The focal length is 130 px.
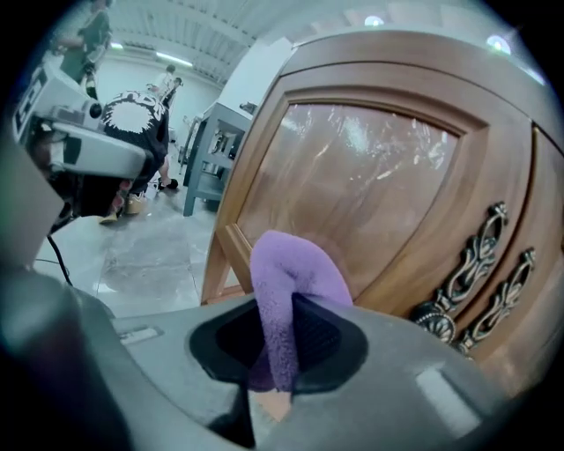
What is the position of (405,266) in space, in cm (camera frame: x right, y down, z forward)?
(7.2, 2.4, 6.1)

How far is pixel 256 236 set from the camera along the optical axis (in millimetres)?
162

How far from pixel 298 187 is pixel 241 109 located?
89.6cm

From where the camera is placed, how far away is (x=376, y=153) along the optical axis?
0.242 ft

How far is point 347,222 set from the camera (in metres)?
0.089

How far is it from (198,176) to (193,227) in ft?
1.103

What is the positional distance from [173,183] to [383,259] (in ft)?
5.011

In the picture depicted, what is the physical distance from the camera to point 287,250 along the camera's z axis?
9.4 centimetres

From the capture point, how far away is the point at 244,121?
69.7 cm

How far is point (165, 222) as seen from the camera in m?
0.664

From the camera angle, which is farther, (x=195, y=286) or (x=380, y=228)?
(x=195, y=286)

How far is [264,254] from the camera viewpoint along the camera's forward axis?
0.304ft

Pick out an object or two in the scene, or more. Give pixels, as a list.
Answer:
- dark ornate metal handles (477, 255)

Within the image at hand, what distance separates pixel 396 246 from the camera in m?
0.067

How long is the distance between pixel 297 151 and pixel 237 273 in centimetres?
16.6

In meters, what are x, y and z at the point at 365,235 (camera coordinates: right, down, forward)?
(0.054, 0.006, 0.080)

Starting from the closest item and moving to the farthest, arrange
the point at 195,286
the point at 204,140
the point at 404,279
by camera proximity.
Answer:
the point at 404,279 < the point at 195,286 < the point at 204,140
